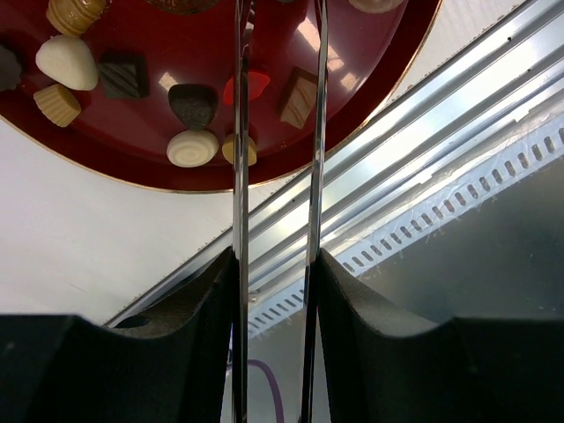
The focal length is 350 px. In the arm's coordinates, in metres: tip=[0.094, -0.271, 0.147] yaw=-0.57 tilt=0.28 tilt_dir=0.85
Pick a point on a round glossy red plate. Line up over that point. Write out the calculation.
Round glossy red plate: at (118, 138)
Where the gripper would land: (268, 138)
Error right in the image ≈ -0.112 m
Error up in the image ≈ 0.001 m
Image right, in the arm's axes = (cos(yaw), sin(yaw)) = (cos(-0.57), sin(-0.57)) = (0.842, -0.540)
Image up, in the arm's axes = (-sin(yaw), cos(yaw)) = (0.540, 0.842)
Move = error right × image right + error up × image up = -0.112 × (0.842, -0.540) + 0.001 × (0.540, 0.842) = (-0.094, 0.061) m
New position = tip + move = (0.094, -0.271) + (-0.094, 0.061) = (0.000, -0.210) m
Distance to move = √((-0.094)² + 0.061²) = 0.112 m
Already lined up (within 0.02 m)? 0.112 ≥ 0.02, so no
